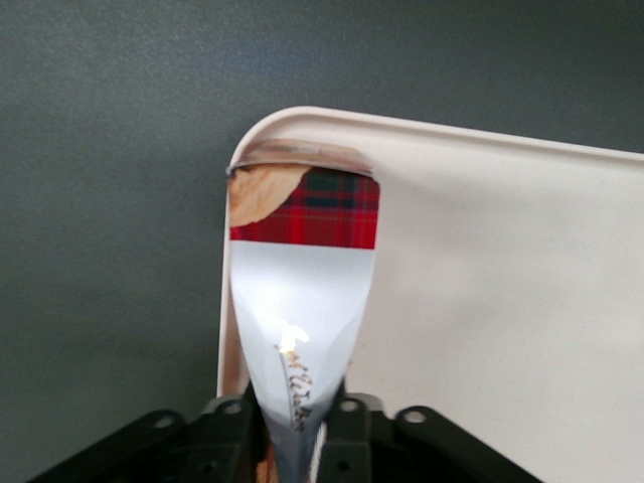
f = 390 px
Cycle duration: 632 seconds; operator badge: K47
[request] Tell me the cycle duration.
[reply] The cycle duration is 632 seconds.
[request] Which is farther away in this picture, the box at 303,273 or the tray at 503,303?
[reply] the tray
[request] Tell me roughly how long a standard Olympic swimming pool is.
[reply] An Olympic swimming pool is 50 metres long.
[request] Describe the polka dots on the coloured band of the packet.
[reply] It's a tartan pattern, not polka dots.
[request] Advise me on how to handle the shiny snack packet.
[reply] Gently, so the contents don't get crushed.
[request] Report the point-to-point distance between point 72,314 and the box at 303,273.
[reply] 14.2 cm
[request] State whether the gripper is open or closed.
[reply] The gripper is closed around the packet.
